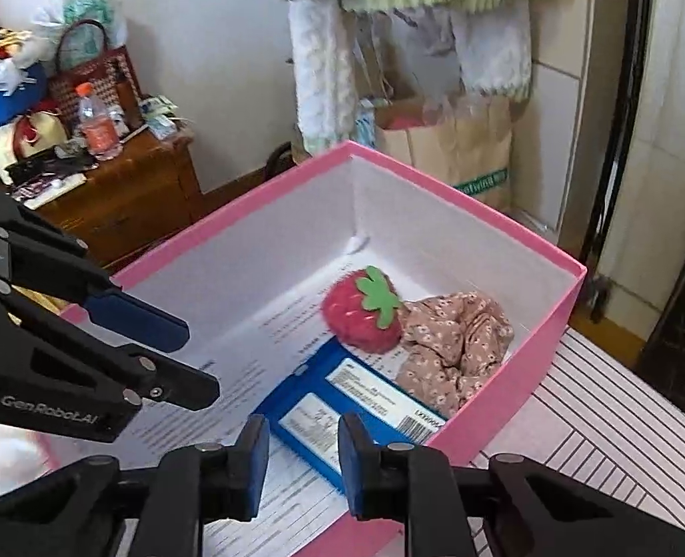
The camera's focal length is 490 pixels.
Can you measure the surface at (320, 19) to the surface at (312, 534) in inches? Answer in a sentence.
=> The straight-line distance between the surface at (320, 19) and the surface at (312, 534) is 31.9 inches.
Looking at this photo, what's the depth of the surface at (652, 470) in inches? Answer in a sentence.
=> From where the picture was taken, the surface at (652, 470) is about 11.0 inches away.
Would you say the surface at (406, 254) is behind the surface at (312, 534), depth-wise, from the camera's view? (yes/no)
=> Yes.
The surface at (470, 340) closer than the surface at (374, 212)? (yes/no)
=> Yes.
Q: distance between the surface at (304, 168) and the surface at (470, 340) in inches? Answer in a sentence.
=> From the surface at (304, 168) to the surface at (470, 340) it is 6.6 inches.
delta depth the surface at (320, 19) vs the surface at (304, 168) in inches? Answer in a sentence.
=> The offset in depth of the surface at (320, 19) relative to the surface at (304, 168) is 17.4 inches.
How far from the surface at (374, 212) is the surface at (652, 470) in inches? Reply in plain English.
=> Straight-line distance, the surface at (652, 470) to the surface at (374, 212): 11.5 inches.
